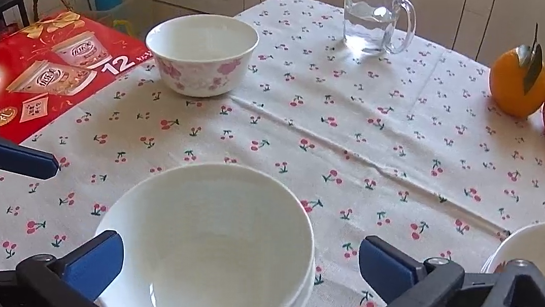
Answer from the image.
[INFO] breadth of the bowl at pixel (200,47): 8.7 centimeters
